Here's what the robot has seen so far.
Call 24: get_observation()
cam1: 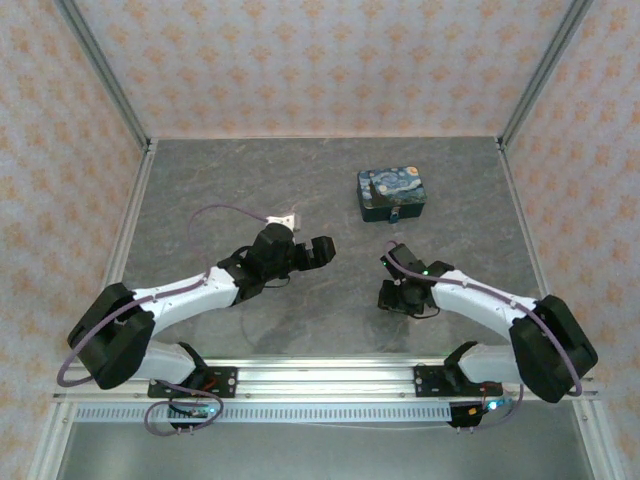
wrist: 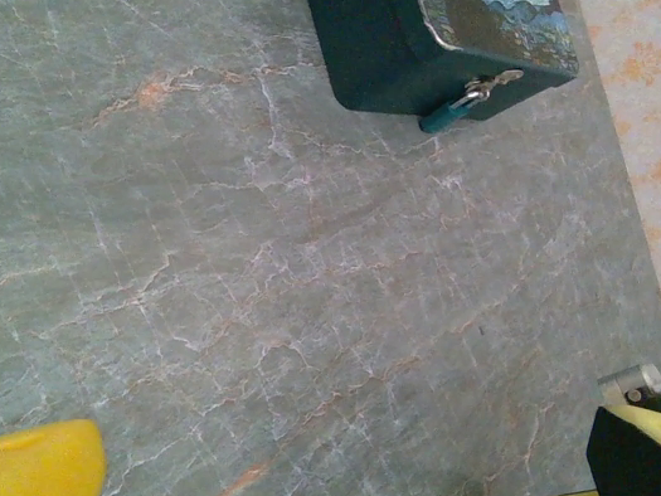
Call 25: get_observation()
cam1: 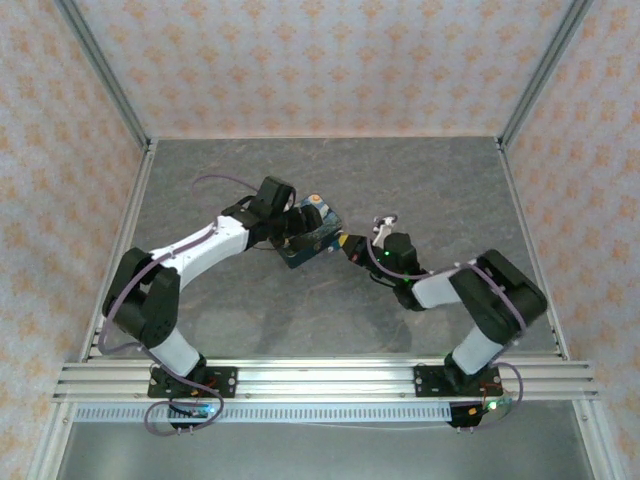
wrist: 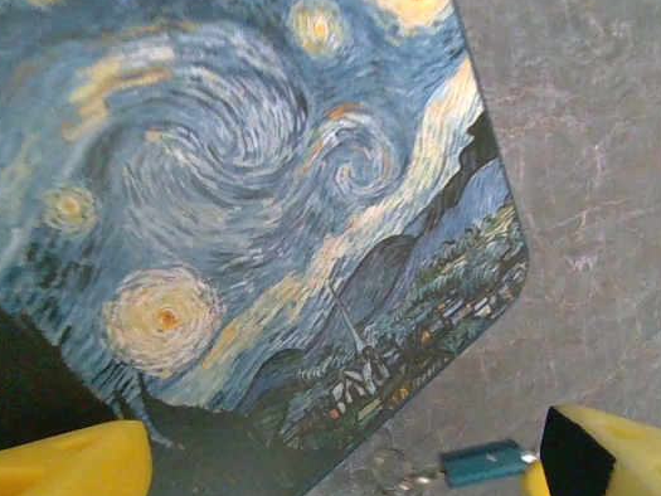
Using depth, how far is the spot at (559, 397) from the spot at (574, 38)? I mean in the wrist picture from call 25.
About 223 millimetres

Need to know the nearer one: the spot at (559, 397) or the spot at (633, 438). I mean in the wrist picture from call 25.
The spot at (633, 438)

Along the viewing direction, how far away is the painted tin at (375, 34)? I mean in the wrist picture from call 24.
About 256 millimetres

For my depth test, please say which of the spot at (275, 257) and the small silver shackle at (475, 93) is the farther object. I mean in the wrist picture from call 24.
The small silver shackle at (475, 93)

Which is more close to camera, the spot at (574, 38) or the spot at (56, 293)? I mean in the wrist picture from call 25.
The spot at (56, 293)

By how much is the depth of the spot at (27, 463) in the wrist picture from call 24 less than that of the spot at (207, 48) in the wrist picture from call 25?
30 millimetres

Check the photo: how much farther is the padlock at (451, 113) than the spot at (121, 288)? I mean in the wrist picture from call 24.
About 130 millimetres

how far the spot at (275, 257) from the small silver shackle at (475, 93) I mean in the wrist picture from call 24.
About 170 millimetres

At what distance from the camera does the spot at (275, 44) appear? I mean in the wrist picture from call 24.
About 270 millimetres

